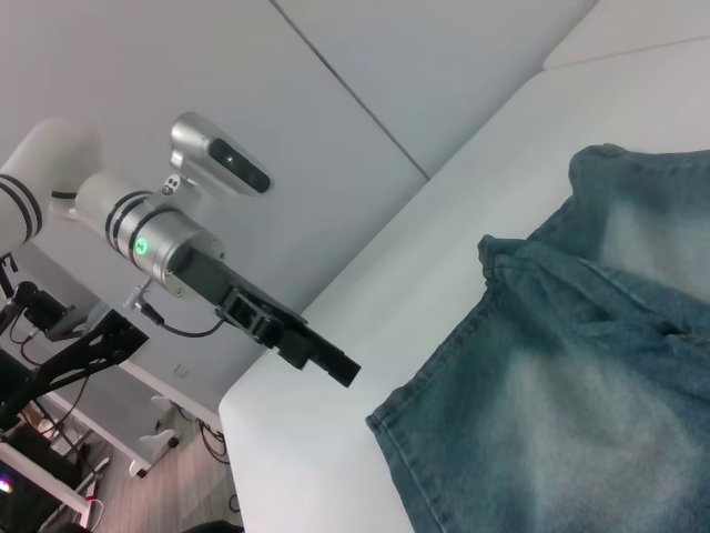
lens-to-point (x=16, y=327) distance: 2018 mm
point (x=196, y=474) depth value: 2816 mm
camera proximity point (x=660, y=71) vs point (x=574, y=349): point (x=574, y=349)
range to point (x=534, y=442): 399 mm
